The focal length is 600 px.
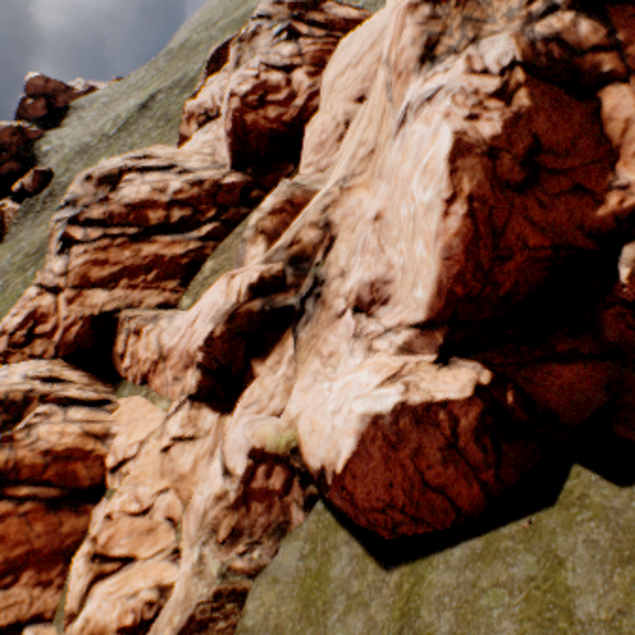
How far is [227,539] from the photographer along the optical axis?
57.6 ft

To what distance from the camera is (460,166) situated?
42.0ft

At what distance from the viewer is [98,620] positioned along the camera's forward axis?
1869cm

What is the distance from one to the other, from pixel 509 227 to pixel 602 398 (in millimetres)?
4162

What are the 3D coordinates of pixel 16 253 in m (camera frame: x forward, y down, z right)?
(66.63, -6.63, -30.61)

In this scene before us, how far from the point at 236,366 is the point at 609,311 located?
530 inches

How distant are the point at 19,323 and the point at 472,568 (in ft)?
100

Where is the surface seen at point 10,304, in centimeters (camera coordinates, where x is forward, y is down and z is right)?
(5612, -115, -2624)

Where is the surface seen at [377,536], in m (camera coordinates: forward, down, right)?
(14.51, 5.29, 1.53)

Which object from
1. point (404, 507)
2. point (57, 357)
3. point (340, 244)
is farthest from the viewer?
point (57, 357)

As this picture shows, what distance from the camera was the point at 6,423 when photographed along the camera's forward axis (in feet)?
91.1

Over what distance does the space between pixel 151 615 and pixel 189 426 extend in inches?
262

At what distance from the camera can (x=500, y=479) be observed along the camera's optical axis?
12712 millimetres

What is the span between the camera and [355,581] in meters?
14.2

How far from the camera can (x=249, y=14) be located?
6788 centimetres

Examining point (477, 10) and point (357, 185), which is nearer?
point (477, 10)

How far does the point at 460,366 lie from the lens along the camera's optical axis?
13730mm

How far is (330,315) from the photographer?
63.1 feet

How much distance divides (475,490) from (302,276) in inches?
431

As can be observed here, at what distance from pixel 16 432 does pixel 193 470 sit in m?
9.11

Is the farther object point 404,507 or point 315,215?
point 315,215

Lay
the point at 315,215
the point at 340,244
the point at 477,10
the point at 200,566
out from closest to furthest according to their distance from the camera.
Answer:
1. the point at 477,10
2. the point at 200,566
3. the point at 340,244
4. the point at 315,215

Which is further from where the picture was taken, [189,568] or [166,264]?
[166,264]
